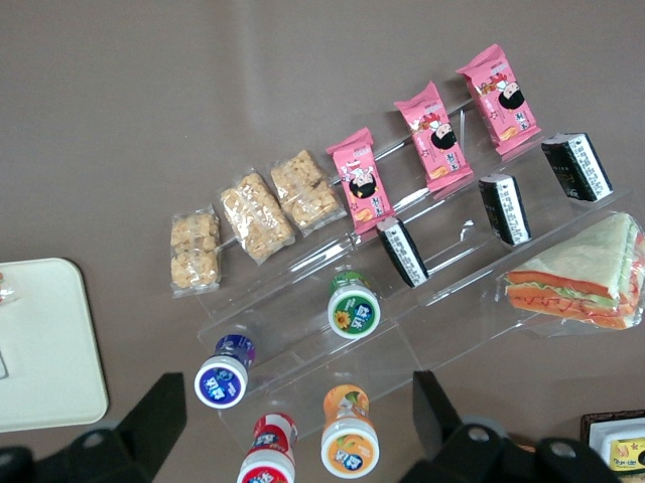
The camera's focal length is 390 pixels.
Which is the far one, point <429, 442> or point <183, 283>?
In this photo, of point <429, 442> and point <183, 283>, the more distant one is point <183, 283>.
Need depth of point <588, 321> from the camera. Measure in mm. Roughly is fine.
Point <588, 321> has a depth from the camera of 344 millimeters.
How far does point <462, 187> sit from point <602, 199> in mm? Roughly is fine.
Straight-line distance, point <602, 199> to point <462, 187>: 172 millimeters.
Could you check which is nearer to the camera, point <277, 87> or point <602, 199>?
Of point <277, 87> and point <602, 199>, the lower depth value goes to point <602, 199>.
